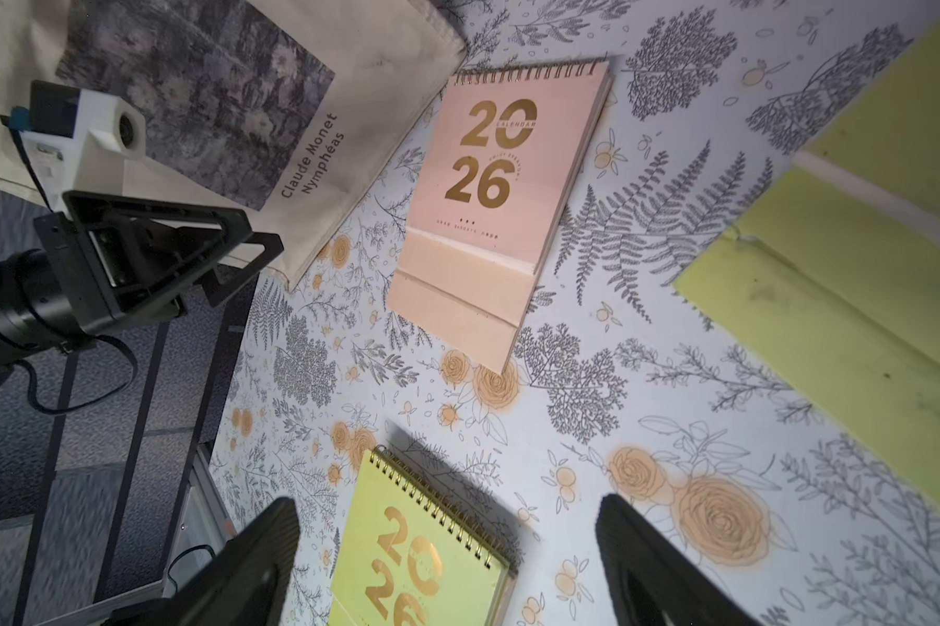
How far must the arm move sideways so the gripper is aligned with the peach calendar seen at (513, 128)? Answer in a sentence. To line the gripper up with the peach calendar seen at (513, 128), it needs to move 5.3 cm right.
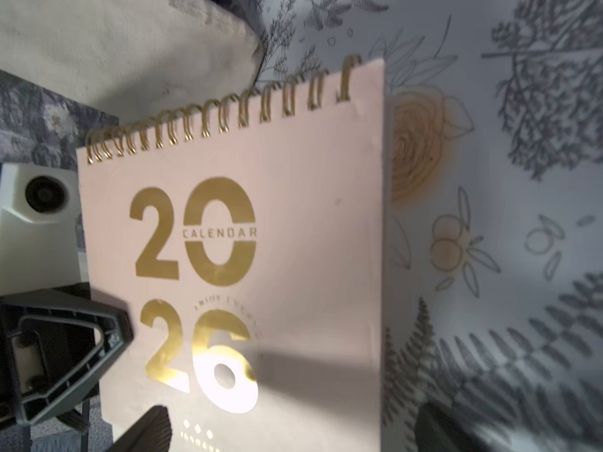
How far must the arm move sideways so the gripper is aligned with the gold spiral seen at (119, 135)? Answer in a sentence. To line the gripper up with the gold spiral seen at (119, 135), it needs to move 7.0 cm left.
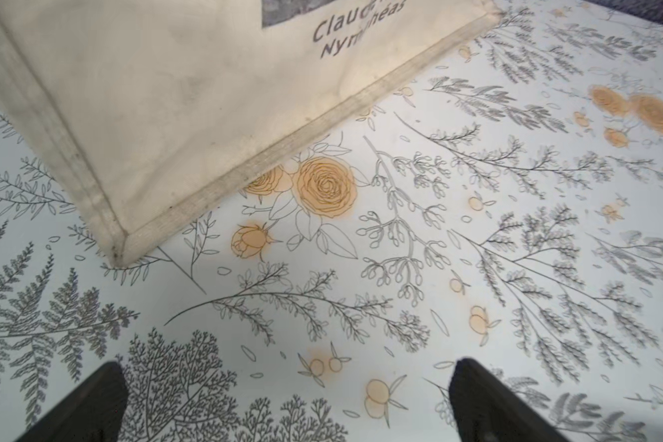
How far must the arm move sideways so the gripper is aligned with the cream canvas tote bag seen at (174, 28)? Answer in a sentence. To line the gripper up with the cream canvas tote bag seen at (174, 28), it needs to move 3.9 cm left.
